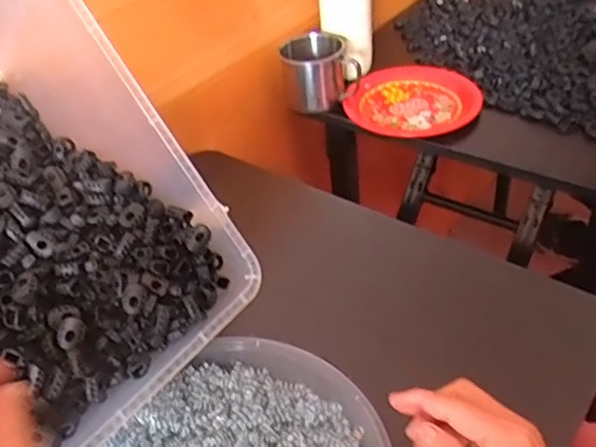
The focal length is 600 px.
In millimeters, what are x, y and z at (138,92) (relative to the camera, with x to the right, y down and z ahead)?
(-116, -95, 433)

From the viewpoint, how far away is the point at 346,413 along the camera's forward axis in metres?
0.420

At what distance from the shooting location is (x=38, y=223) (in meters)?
0.444

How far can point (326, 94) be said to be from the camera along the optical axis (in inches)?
30.64

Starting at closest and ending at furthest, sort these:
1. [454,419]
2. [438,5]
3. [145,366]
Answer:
1. [454,419]
2. [145,366]
3. [438,5]

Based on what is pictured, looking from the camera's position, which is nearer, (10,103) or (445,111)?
(10,103)

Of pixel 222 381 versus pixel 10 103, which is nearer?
pixel 222 381

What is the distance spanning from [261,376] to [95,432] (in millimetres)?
129

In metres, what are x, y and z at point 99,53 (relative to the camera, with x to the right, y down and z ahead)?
(-0.143, -0.123, 0.430)

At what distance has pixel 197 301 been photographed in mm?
449

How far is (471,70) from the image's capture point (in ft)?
2.651

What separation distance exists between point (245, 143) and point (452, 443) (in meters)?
0.588

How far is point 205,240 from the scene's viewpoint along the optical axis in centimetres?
46.1

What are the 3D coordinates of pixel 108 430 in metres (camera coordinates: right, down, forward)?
(-0.121, 0.132, 0.382)

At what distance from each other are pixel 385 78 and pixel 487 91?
5.78 inches

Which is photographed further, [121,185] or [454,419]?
[121,185]

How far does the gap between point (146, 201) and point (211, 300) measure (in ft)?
0.324

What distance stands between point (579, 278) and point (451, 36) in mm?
411

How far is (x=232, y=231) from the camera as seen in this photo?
460 millimetres

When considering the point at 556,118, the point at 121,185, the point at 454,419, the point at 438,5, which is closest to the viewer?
the point at 454,419

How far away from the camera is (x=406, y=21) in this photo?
970mm

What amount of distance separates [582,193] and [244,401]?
16.79 inches

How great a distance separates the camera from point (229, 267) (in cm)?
47.6
